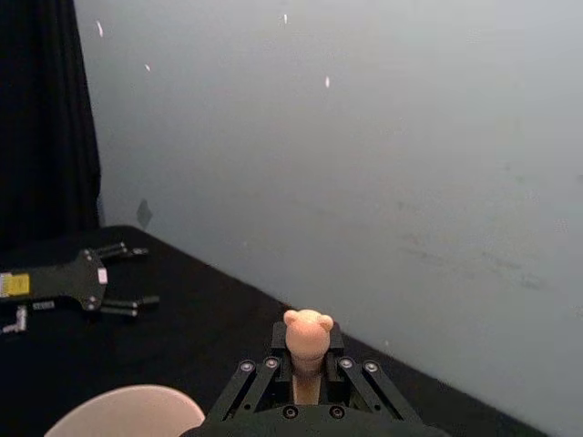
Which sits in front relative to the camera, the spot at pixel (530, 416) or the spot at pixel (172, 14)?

the spot at pixel (530, 416)

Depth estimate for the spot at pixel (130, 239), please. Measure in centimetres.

81.8 cm

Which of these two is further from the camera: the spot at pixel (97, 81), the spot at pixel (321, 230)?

the spot at pixel (97, 81)

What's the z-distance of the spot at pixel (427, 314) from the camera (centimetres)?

47.0 cm

